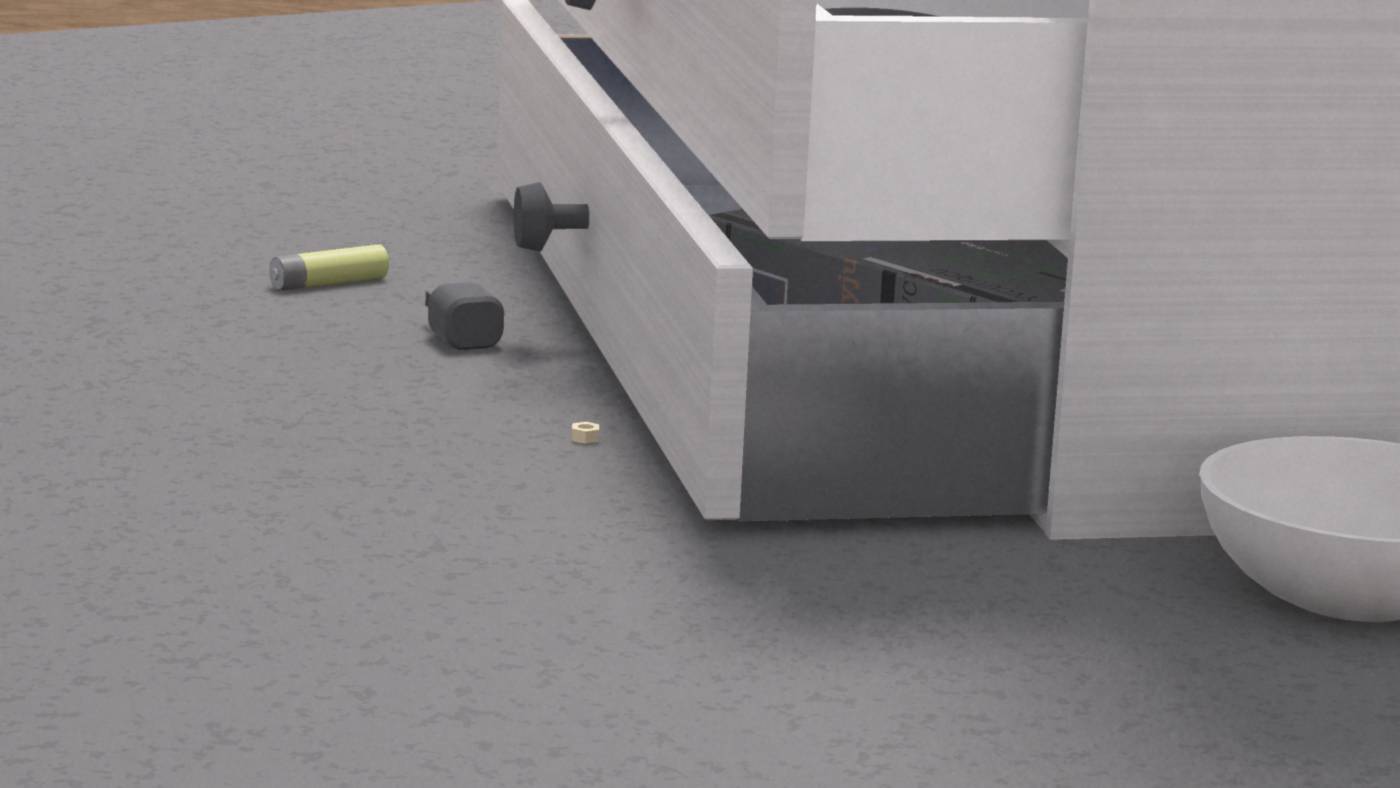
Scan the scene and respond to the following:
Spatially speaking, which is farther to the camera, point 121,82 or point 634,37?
point 121,82

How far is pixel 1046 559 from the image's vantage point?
43.20 inches

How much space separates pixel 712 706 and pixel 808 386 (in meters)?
0.165

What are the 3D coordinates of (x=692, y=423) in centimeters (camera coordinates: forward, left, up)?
(111.4, 0.3, -1.0)

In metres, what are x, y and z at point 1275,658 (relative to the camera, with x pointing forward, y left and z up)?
(1.020, -0.179, -0.082)

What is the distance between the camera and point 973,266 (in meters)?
1.167

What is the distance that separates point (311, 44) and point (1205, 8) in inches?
35.31

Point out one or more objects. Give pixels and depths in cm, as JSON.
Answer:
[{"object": "charger", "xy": [465, 315], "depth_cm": 129.5}, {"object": "nut", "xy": [585, 433], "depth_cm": 119.1}]

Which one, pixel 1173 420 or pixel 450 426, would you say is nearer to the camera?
pixel 1173 420

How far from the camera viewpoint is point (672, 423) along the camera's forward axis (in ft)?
3.765

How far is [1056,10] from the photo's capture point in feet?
4.901

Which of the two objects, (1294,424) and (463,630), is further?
(1294,424)

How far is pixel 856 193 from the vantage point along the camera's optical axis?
1076mm

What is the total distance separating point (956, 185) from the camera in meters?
1.083

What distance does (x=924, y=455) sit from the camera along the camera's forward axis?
43.67 inches

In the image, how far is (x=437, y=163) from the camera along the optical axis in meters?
1.607

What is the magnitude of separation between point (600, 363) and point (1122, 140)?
0.287m

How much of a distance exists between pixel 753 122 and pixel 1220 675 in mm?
242
